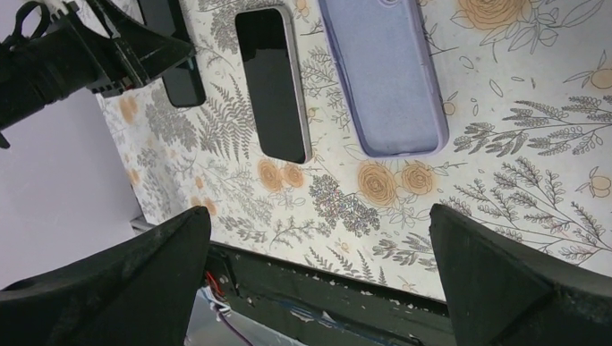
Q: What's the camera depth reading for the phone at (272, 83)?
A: Approximately 36.7 cm.
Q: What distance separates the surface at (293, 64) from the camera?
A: Its depth is about 34.3 cm.
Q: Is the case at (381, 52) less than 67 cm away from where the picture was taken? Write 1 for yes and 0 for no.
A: 1
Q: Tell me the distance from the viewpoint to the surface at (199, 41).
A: Roughly 43.5 cm.
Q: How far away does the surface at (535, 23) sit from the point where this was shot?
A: Looks like 20.6 cm.
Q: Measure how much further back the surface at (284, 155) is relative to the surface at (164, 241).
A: Around 28.7 cm deeper.
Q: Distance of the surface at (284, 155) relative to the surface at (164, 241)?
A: It's about 29.0 cm.
